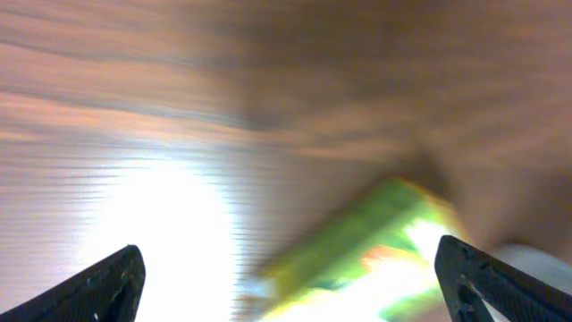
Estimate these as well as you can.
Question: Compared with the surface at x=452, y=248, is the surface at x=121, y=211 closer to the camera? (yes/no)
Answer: no

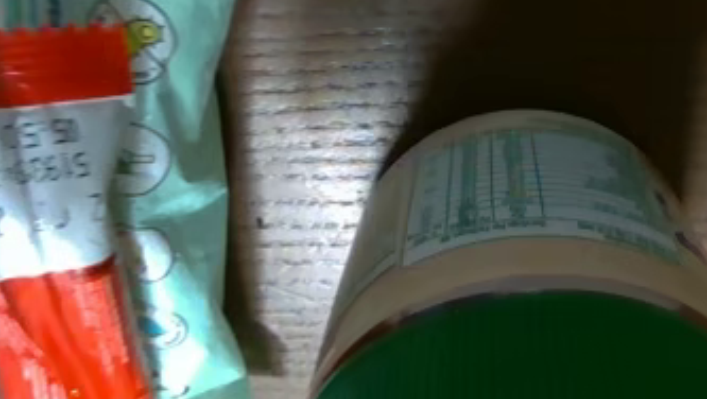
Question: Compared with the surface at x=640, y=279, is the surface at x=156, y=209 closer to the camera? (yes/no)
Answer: no

